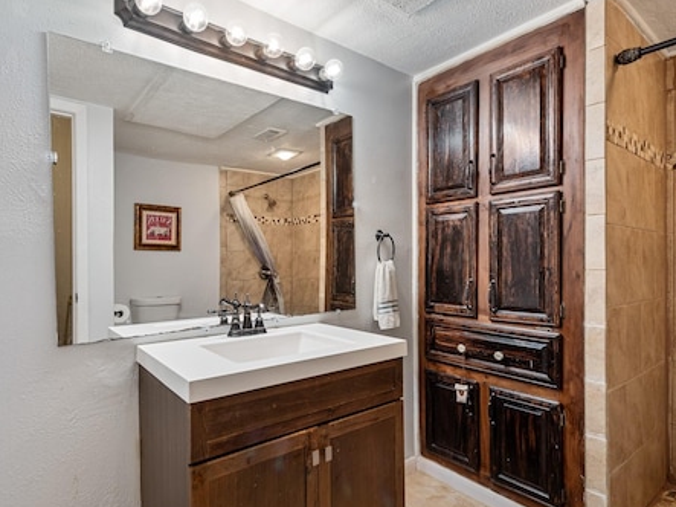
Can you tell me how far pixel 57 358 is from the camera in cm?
120

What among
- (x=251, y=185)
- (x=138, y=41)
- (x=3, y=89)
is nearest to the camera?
(x=3, y=89)

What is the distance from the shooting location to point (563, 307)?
6.22 ft

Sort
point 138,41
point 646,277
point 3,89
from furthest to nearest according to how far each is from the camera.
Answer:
point 646,277 → point 138,41 → point 3,89

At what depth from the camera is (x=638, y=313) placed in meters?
2.04

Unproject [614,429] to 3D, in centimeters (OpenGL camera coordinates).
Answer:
(109, -72, -183)

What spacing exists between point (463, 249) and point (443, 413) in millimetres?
892

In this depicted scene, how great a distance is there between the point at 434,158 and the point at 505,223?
0.55 meters

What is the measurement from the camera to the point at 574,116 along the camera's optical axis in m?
1.88

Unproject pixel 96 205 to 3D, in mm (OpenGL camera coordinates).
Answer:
(-837, 166, -1321)

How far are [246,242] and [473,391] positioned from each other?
138cm

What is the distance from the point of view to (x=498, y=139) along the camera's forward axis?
6.88ft

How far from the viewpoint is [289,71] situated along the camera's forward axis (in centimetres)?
185

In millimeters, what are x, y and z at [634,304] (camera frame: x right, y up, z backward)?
(1258, -227, -1995)

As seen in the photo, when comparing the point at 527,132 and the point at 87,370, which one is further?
the point at 527,132

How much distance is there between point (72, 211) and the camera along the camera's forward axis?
125 cm

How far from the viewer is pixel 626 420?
6.31 feet

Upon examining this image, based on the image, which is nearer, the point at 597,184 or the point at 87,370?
the point at 87,370

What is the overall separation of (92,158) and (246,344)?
89 centimetres

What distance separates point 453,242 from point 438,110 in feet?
2.38

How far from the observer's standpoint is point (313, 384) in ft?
4.30

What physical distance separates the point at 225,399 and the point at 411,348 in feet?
5.01

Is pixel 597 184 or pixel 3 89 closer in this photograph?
pixel 3 89
